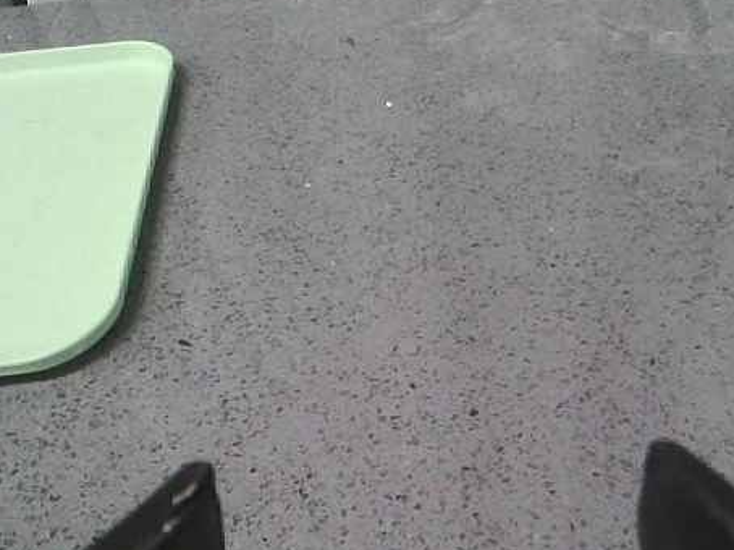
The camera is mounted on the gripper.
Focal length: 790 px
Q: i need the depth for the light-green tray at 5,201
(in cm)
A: 41.9 centimeters
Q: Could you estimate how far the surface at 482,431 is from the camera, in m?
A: 0.288 meters
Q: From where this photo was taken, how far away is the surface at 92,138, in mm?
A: 455 millimeters
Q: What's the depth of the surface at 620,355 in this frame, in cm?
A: 30.7 centimeters
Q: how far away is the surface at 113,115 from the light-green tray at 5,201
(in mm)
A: 83 millimeters
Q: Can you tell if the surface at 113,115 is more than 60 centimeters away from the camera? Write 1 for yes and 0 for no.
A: 0
